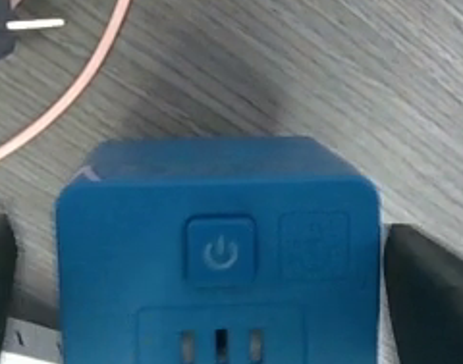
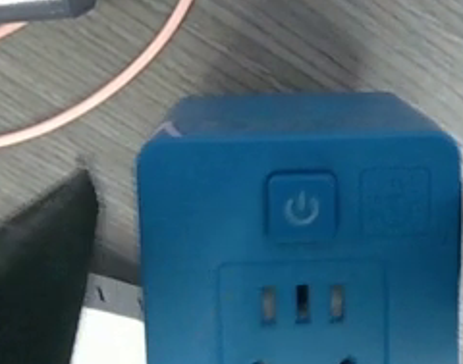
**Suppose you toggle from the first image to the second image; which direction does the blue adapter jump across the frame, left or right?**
Right.

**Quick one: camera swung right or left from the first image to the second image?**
Left.

